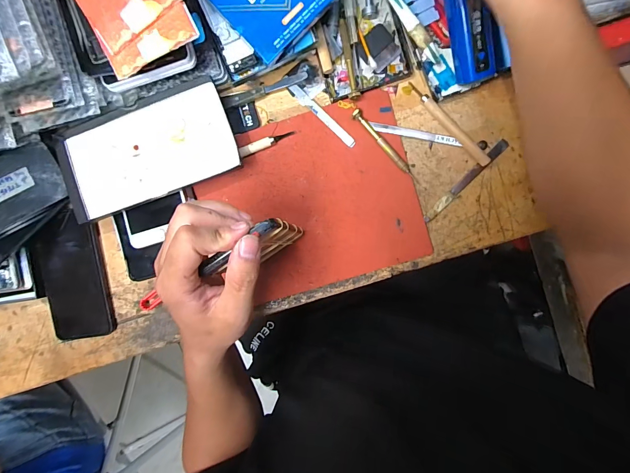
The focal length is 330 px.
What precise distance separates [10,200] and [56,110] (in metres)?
0.130

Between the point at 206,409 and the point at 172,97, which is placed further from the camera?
the point at 172,97

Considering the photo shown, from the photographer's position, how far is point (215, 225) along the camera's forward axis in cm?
24.3

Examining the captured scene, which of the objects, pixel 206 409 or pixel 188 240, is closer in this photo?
pixel 188 240

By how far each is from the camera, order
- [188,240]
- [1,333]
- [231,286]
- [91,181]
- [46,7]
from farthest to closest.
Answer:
[1,333], [91,181], [46,7], [231,286], [188,240]

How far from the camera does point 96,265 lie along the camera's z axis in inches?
16.01

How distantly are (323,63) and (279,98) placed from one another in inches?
2.50

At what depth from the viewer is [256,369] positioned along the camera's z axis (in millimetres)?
583

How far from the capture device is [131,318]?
412 millimetres

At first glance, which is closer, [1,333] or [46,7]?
[46,7]

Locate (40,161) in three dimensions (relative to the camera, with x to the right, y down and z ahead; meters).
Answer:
(-0.318, -0.087, 0.377)

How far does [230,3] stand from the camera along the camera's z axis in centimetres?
31.5

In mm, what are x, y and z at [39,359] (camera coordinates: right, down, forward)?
(-353, 158, 417)

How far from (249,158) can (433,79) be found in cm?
23.2

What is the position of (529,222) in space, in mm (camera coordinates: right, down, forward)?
(253, -16, 383)

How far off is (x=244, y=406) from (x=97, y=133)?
353 millimetres

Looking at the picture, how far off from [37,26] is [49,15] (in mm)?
45

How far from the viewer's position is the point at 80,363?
0.415 metres

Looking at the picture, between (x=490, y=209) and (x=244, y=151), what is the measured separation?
300mm

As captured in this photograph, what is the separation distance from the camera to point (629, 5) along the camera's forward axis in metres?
0.430

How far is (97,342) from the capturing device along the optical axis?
413mm

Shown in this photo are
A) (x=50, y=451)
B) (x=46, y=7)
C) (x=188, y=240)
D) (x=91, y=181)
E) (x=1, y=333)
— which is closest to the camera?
(x=188, y=240)

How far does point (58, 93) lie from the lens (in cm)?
31.4
